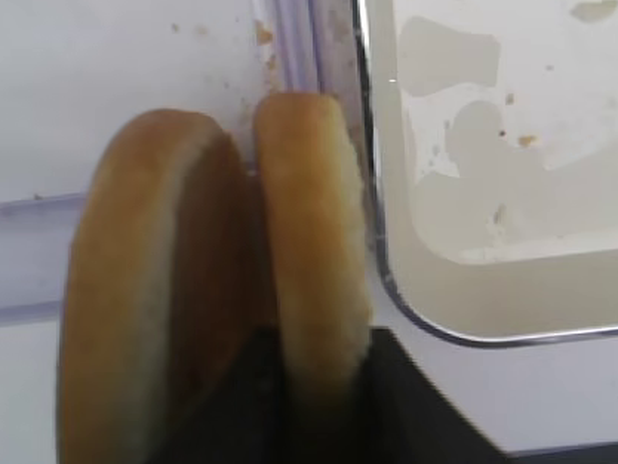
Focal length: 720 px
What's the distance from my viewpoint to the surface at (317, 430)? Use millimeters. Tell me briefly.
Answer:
The distance between the lens and the surface at (317, 430) is 104mm.
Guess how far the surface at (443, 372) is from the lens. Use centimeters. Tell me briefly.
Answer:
The depth of the surface at (443, 372) is 21.8cm.
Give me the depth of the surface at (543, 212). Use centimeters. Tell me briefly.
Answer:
Relative to the camera, the surface at (543, 212) sits at a depth of 19.3cm.
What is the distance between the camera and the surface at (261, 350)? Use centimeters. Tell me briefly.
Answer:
From the viewpoint of this photo, the surface at (261, 350) is 10.8cm away.
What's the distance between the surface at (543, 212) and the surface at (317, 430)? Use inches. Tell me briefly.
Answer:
The straight-line distance between the surface at (543, 212) and the surface at (317, 430) is 4.4in.
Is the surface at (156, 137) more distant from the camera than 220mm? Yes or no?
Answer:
no
